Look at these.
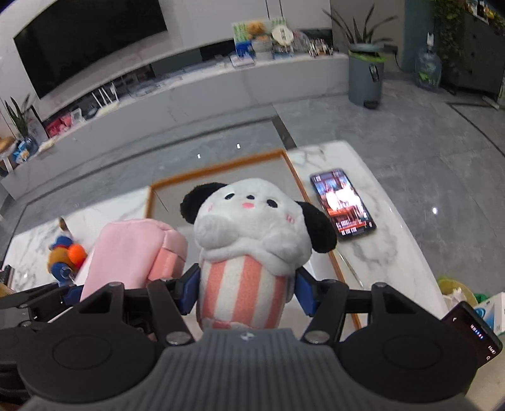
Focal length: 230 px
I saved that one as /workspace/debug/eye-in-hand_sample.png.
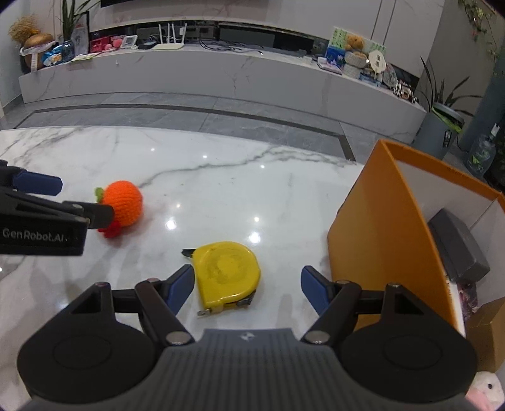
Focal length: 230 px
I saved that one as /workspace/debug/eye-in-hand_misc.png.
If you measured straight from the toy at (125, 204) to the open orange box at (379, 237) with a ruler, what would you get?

Looks like 0.20 m.

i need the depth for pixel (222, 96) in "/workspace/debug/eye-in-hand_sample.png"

I'd say 1.43 m.

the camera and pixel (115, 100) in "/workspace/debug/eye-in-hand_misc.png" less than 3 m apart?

yes

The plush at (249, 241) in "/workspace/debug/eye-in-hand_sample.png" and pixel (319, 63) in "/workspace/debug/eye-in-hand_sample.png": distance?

roughly 1.65 m

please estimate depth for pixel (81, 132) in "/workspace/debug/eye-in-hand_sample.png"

That's 1.37 m.

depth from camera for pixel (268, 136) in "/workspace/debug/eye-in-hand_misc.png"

Roughly 1.10 m from the viewpoint.

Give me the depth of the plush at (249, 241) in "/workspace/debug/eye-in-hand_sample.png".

Somewhere near 0.11 m.

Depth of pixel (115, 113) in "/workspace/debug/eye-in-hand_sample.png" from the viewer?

Looks like 1.35 m.

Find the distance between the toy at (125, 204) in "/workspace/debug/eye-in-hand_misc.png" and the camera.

Estimated at 0.18 m.

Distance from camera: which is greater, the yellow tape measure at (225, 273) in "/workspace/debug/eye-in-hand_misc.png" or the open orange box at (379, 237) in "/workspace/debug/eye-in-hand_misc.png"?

It would be the yellow tape measure.

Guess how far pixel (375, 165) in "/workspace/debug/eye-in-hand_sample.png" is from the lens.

1.00 m.

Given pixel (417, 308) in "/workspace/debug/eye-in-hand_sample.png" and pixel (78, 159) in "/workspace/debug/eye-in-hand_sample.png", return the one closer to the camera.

The nearer one is pixel (417, 308) in "/workspace/debug/eye-in-hand_sample.png".

